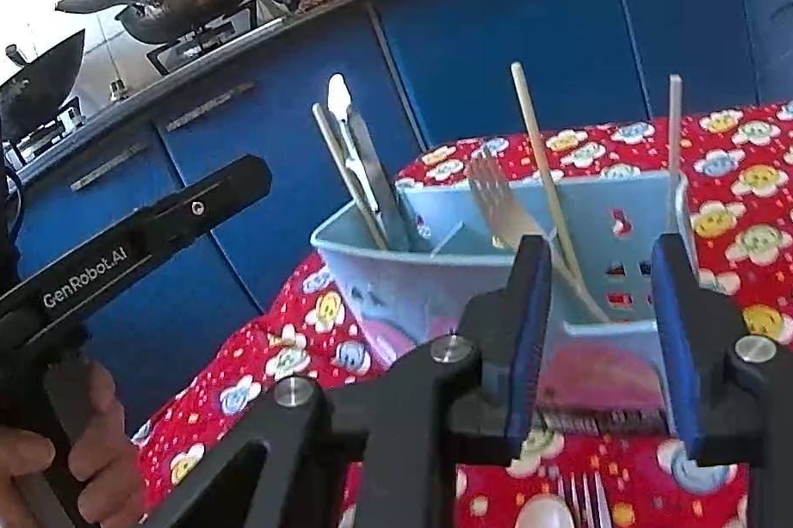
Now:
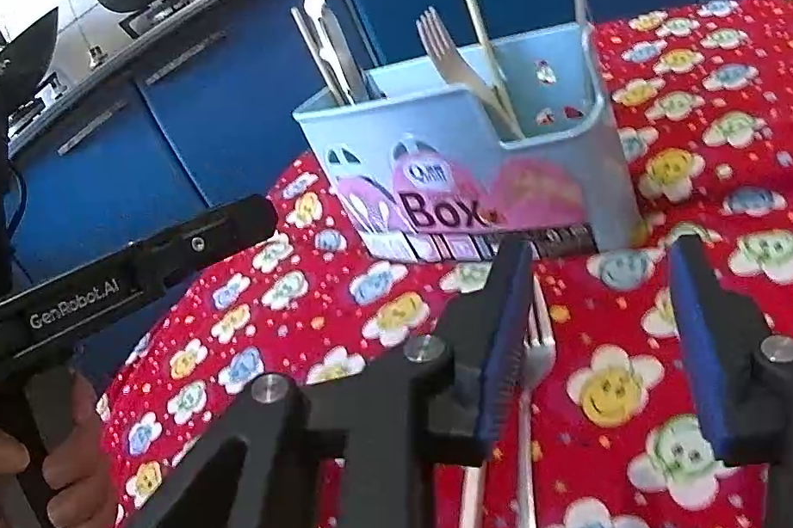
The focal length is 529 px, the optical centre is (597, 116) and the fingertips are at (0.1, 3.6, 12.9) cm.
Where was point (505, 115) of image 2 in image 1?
[569, 274]
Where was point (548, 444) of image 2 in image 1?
out of view
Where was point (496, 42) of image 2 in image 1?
[561, 182]
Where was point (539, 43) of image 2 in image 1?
[615, 190]
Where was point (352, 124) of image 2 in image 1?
[380, 267]
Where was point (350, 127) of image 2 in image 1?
[378, 270]
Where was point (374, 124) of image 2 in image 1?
[408, 275]
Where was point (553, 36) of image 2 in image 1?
[633, 183]
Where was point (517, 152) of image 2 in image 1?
[585, 339]
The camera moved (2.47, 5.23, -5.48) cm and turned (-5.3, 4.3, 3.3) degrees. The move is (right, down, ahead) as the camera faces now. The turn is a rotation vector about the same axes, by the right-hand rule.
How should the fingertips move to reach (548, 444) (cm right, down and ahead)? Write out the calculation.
Match in image 1: out of view, so can't triangulate
Depth ≈ 18.3 cm
Right of the camera ≈ -2.0 cm
Down from the camera ≈ 13.3 cm
Offset = (right, down, depth) - fingertips = (-2.0, 13.3, 18.3) - (0.1, 3.6, 12.9) = (-2.1, 9.7, 5.4) cm
Would closing now pinch that exact spot? no
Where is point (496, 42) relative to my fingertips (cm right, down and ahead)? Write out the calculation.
Match in image 1: (561, 182)
Lens distortion: small
Corrected for the turn = (561, 182) rotated by (5.3, -4.3, -3.3) degrees = (524, 136)
Parallax in y = 136 - 42 = 94 px
Pixels from centre = 136 - 116 = 20 px
Depth = (focal length · move down - pixels from centre · move ahead) / parallax = (529 · 5.23 - 20 · (-5.48)) / 94 = (2766.67 - (-109.6)) / 94 = 2876.27 / 94 = 30.6 cm
Right of the camera ≈ -6.0 cm
Down from the camera ≈ -4.4 cm
Offset = (right, down, depth) - fingertips = (-6.0, -4.4, 30.6) - (0.1, 3.6, 12.9) = (-6.1, -8.0, 17.7) cm
Would closing now pinch that exact spot? no
